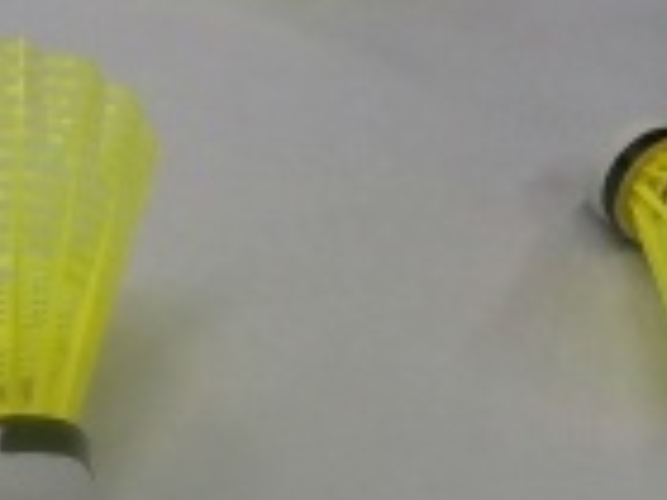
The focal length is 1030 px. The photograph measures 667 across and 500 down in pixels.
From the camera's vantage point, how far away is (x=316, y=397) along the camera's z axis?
0.657 feet

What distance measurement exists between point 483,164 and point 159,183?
87 millimetres

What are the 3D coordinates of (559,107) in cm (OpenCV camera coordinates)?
(6.2, -3.9, 31.5)

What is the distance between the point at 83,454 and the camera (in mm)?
148

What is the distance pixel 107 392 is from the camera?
188mm

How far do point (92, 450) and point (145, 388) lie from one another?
0.062 feet

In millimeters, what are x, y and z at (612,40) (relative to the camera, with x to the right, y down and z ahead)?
(86, -65, 357)

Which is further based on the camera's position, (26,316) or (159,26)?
(159,26)

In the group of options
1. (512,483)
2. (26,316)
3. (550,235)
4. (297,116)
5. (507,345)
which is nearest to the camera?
(26,316)

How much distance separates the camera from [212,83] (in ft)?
0.938

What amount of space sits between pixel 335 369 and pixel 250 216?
5.0cm

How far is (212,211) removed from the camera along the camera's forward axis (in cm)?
24.0

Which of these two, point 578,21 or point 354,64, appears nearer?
point 354,64

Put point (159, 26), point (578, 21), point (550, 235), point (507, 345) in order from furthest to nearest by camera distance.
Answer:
point (578, 21) → point (159, 26) → point (550, 235) → point (507, 345)

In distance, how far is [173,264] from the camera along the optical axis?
222mm

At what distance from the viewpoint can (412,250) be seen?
24.5cm

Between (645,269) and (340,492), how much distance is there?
11.0cm

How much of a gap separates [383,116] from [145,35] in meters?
0.072

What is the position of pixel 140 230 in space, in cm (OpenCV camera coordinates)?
(-4.3, -0.4, 22.8)

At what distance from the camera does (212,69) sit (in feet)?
0.959

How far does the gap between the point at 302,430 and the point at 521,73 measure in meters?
0.170

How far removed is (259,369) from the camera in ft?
0.666
